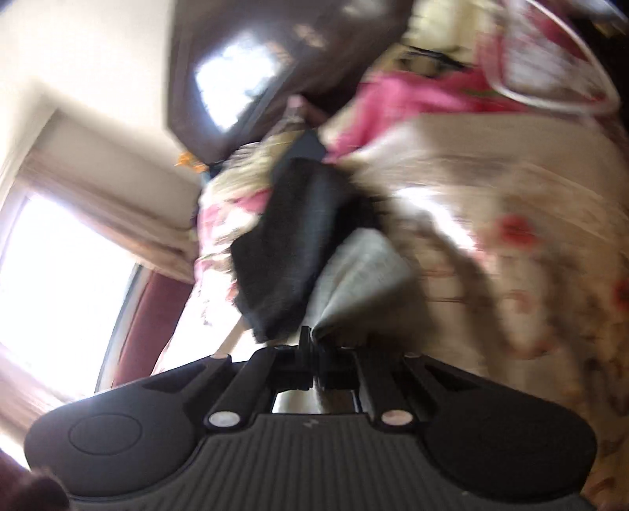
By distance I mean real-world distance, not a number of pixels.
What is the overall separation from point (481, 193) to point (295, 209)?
24.8 cm

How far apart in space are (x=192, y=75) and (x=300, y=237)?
80.2cm

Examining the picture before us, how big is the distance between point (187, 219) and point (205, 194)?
1.234 metres

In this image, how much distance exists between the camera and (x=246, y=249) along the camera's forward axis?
385 mm

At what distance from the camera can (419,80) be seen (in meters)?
0.210

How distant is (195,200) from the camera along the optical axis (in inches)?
84.49

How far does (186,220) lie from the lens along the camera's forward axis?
2.126m

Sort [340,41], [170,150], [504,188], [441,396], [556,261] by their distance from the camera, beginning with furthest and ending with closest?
[170,150] > [340,41] > [504,188] > [556,261] > [441,396]

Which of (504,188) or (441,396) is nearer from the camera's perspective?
(441,396)

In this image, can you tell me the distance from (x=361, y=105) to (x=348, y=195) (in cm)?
12.4

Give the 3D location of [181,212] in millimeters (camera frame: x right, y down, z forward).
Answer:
(-1007, -425, 2111)

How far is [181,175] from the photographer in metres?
2.081

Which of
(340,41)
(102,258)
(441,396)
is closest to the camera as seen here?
(441,396)

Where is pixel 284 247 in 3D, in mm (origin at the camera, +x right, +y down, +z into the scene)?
(-29, -22, 338)

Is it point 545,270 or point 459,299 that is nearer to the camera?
point 545,270

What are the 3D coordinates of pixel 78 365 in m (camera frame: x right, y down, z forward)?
(-2.037, 0.870, 1.880)

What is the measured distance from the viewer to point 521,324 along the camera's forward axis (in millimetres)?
98

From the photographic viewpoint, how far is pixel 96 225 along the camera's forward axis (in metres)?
1.795

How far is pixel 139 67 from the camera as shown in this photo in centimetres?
94.0

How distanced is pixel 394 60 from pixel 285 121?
415 millimetres

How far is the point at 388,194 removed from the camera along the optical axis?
22.7 cm

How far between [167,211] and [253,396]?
233.4 centimetres

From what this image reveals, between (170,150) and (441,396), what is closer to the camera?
(441,396)
